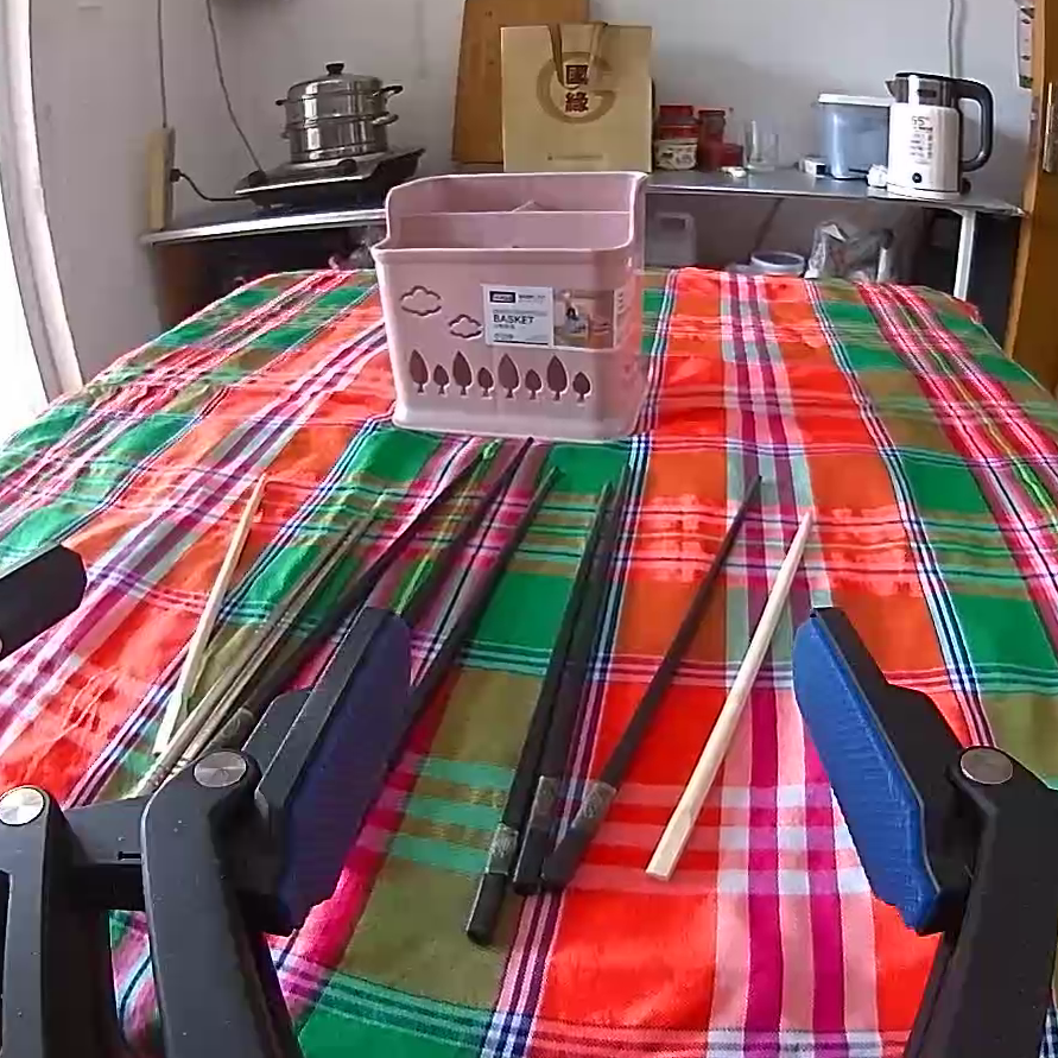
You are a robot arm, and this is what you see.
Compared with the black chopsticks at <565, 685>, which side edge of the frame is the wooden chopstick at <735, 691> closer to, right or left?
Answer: right
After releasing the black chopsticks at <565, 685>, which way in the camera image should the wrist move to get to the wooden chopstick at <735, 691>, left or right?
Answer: right
